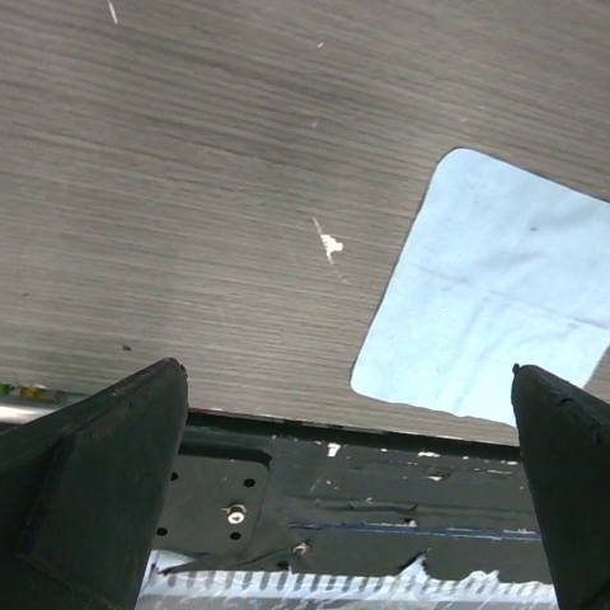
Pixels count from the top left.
### What is the projected distance from the fingertips to the pale blue cloth at (530,261) along the approach direction? Give it in cm. Tell me briefly.
11.2 cm from the fingertips.

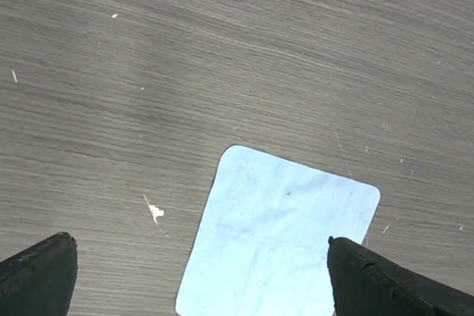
### What is the projected distance from the fingertips to the light blue square cloth at (255,285) along the approach direction? Give it in cm. Tell me briefly.
7.5 cm from the fingertips.

